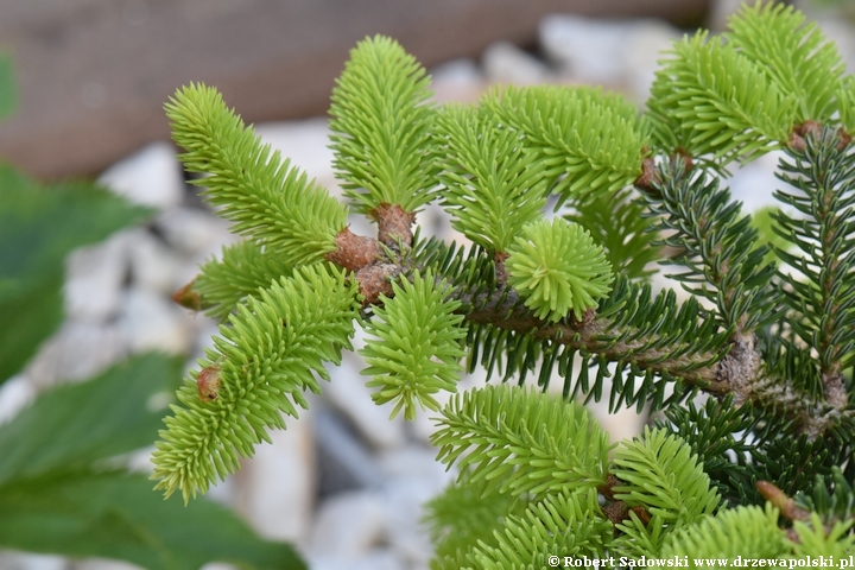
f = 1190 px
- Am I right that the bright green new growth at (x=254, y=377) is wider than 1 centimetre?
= Yes
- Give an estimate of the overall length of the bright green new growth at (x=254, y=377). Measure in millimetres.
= 62
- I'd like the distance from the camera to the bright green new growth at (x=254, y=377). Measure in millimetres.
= 265
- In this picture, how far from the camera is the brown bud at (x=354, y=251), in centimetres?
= 28.7
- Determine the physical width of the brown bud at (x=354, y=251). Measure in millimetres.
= 10
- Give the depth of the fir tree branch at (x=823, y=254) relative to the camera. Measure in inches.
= 12.0
